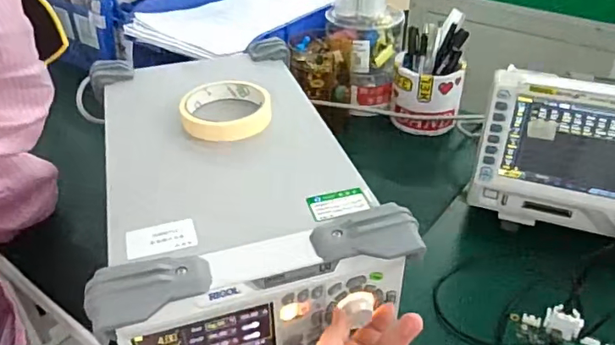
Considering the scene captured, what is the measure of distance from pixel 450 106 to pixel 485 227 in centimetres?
20.5

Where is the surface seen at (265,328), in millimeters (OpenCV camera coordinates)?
(-32, 119, 394)

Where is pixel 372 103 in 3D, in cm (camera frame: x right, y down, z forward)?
(10.3, -11.0, 82.4)

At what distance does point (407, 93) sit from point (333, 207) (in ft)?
1.26

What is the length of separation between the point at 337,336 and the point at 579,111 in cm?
34.8

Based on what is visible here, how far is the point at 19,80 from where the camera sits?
451mm

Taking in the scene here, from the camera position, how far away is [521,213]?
58.7cm

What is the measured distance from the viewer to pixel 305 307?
0.39 metres

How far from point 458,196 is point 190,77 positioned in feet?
1.19

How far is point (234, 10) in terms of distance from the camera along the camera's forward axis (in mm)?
908

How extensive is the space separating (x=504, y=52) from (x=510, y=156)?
1172 mm

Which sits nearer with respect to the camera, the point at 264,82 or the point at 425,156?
the point at 264,82

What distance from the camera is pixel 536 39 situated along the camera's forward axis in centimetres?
153.1

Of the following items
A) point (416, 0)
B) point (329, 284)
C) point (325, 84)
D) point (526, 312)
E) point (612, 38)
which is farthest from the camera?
point (416, 0)

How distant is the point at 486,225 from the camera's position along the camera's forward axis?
638 millimetres

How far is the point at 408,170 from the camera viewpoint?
696mm

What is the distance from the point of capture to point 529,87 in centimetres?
52.8

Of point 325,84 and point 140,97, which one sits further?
point 325,84

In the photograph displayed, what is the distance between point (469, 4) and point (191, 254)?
1.51m

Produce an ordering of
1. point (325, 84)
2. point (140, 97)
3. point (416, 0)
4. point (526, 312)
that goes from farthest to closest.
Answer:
point (416, 0) → point (325, 84) → point (140, 97) → point (526, 312)

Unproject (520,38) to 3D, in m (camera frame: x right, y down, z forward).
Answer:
(0.645, -0.406, 1.565)

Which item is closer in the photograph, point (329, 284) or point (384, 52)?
point (329, 284)

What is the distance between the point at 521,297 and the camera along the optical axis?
1.763 feet
